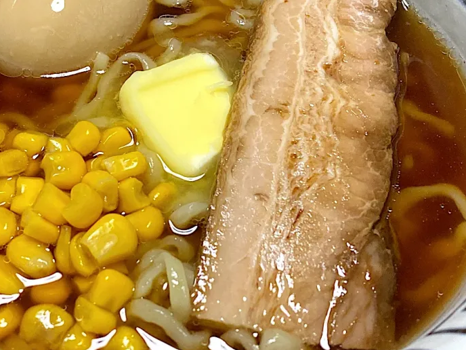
**Question:** camera to the pat of butter distance pls
Roughly is fine. Spell it out.
**Answer:** Twenty-six centimetres.

**Question:** check: width of the pat of butter < 4 centimetres? (yes/no)
**Answer:** Yes.

**Question:** For a two-finger grasp, how wide is the corn kernel near (x=45, y=326)? Roughly is fine. Spell it out.
**Answer:** One centimetre.

**Question:** Give me the range from the camera to the soft-boiled egg. Roughly is fine. Spell it out.
**Answer:** Twenty-eight centimetres.

